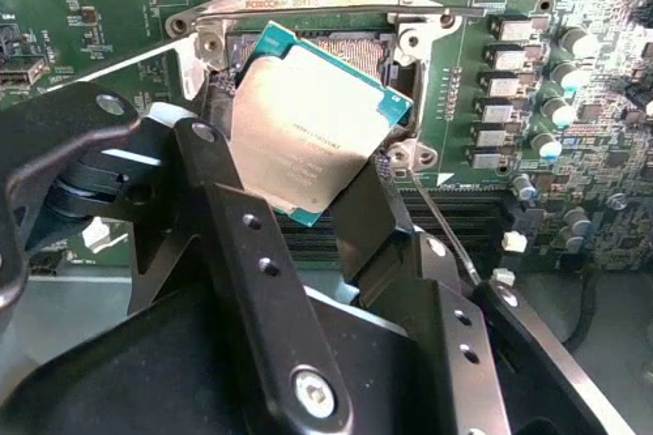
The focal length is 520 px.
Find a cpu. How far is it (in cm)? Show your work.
Pixel: (314, 123)
Edge pixels: (234, 91), (362, 165)
Apparent size = sqrt((362 - 234)^2 + (165 - 91)^2) = 148 px
Physical size: about 4.3 cm
Depth = focal length * physical size / apparent size = 520 * 4.3 / 148 = 15.1 cm
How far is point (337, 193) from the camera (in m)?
0.157
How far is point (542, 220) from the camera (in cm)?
21.8
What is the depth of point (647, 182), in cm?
20.8
